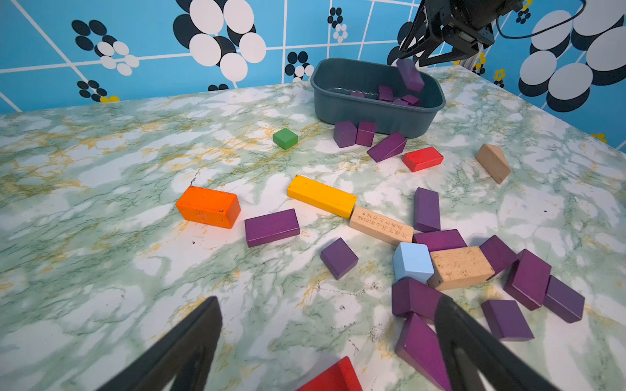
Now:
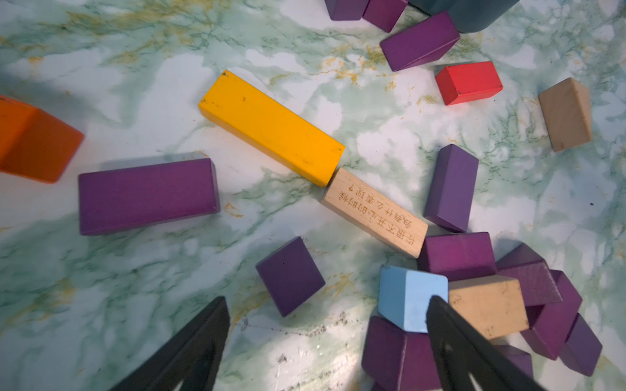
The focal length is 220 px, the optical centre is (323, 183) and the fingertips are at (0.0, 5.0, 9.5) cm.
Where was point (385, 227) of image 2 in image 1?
[387, 230]
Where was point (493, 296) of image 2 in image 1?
[461, 254]
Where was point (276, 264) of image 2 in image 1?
[330, 250]
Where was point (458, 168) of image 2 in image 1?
[425, 198]
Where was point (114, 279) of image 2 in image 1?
[255, 267]
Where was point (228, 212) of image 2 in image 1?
[303, 234]
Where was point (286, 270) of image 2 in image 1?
[336, 253]
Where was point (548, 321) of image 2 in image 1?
[523, 279]
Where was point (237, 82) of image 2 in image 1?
[302, 178]
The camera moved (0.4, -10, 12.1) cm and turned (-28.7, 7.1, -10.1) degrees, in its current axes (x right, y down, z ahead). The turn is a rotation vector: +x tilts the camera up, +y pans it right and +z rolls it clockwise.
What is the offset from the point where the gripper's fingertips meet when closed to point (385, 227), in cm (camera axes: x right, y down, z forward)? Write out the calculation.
Same point in image 1: (387, 230)
Lens distortion: small
Corrected for the turn = (387, 230) rotated by (28.7, -7.1, 10.1) degrees = (359, 126)
Shift in y = 126 − 227 = -101 px
Pixels from centre = 126 − 183 = -57 px
Depth = (focal length × move down − pixels from centre × move ahead) ÷ shift = (220 × (-10) − (-57) × 12.1) ÷ (-101) = (-2200 − (-689.7)) ÷ (-101) = -1510.3 ÷ (-101) = 15.0 cm
Right of the camera = (x − centre x) × depth ÷ focal length = (385 − 323) × 15.0 ÷ 220 = 4.2 cm
Down from the camera = (y − centre y) × depth ÷ focal length = (227 − 183) × 15.0 ÷ 220 = 3.0 cm
Offset = (right, down, depth) − fingertips = (4.2, 3.0, 15.0) − (0.0, 5.0, 9.5) = (4.2, -2.0, 5.5) cm
Would closing now pinch that exact spot? no
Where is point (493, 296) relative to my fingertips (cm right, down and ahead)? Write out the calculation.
Same point in image 1: (461, 254)
Lens distortion: small
Corrected for the turn = (461, 254) rotated by (28.7, -7.1, 10.1) degrees = (416, 159)
Shift in y = 159 − 296 = -137 px
Pixels from centre = 159 − 183 = -24 px
Depth = (focal length × move down − pixels from centre × move ahead) ÷ shift = (220 × (-10) − (-24) × 12.1) ÷ (-137) = (-2200 − (-290.4)) ÷ (-137) = -1909.6 ÷ (-137) = 13.9 cm
Right of the camera ≈ 10.7 cm
Down from the camera ≈ 6.8 cm
Offset = (right, down, depth) − fingertips = (10.7, 6.8, 13.9) − (0.0, 5.0, 9.5) = (10.7, 1.8, 4.4) cm
Would closing now pinch that exact spot? no
